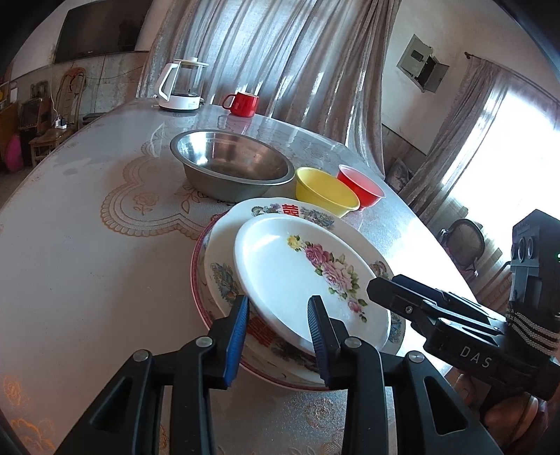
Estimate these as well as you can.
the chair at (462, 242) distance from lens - 151.8 centimeters
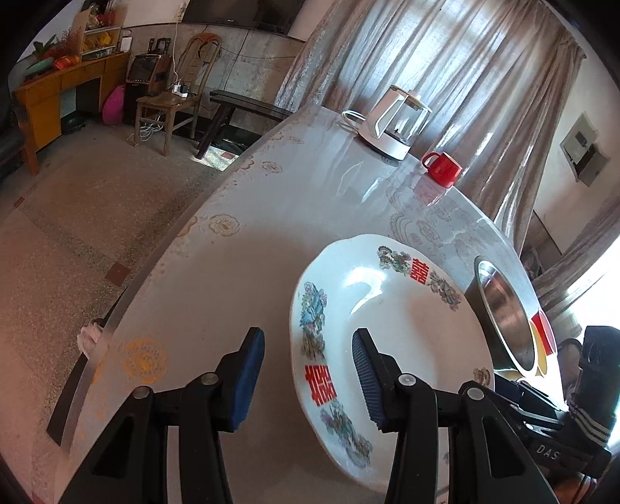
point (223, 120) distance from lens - 144.0 centimeters
